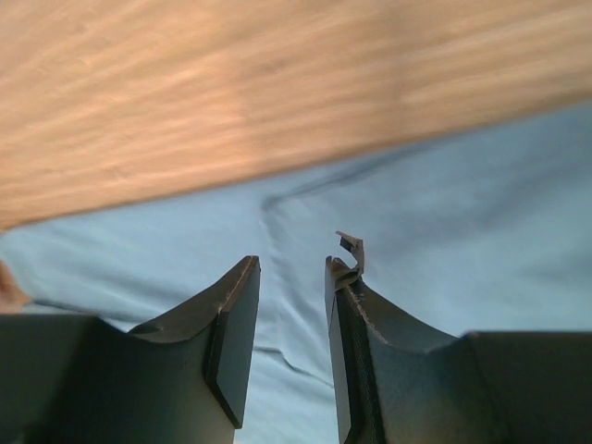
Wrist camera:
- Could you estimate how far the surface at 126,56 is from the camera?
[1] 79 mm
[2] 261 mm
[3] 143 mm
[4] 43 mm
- 2
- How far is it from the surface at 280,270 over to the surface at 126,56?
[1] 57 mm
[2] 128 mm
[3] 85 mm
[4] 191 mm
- 4
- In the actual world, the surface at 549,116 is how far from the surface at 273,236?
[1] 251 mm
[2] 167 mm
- 2
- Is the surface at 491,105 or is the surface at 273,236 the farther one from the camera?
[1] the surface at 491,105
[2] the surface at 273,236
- 2
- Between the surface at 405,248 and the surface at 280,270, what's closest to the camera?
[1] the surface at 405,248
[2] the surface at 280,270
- 1
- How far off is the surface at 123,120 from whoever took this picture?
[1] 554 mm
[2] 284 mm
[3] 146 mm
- 2
